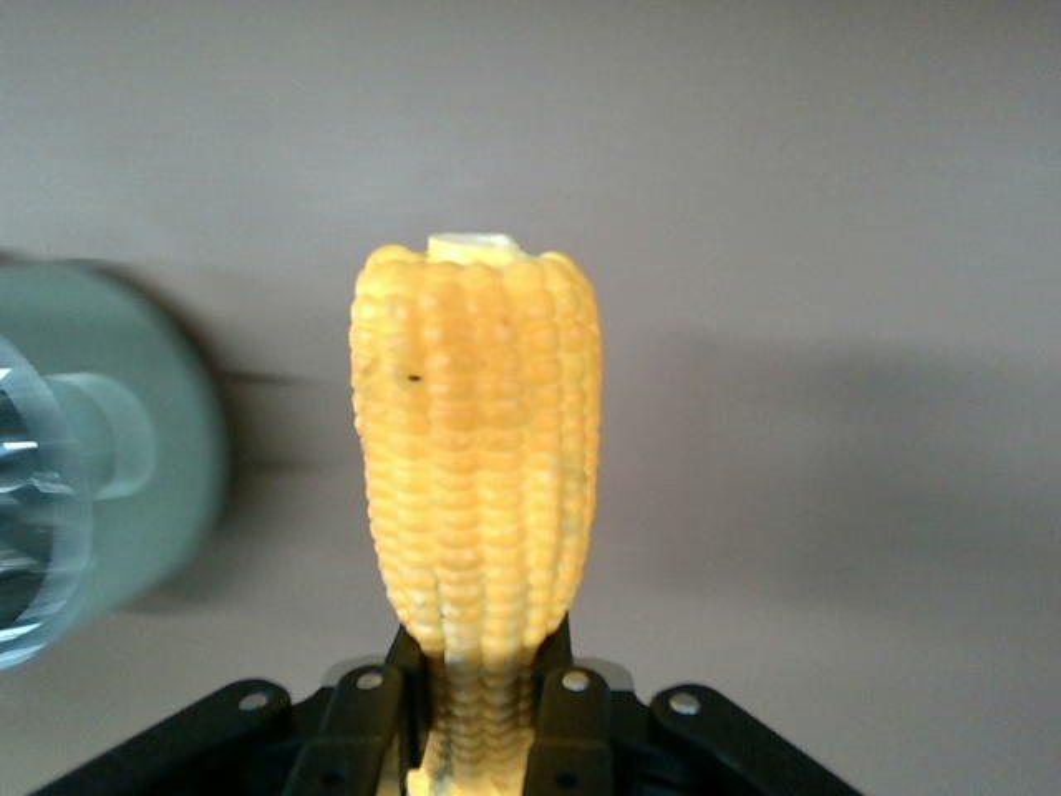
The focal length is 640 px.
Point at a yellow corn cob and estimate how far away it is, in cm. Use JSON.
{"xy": [473, 332], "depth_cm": 10.1}
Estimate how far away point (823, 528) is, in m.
0.41
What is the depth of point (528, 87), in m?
0.38
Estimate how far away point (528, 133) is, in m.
0.39
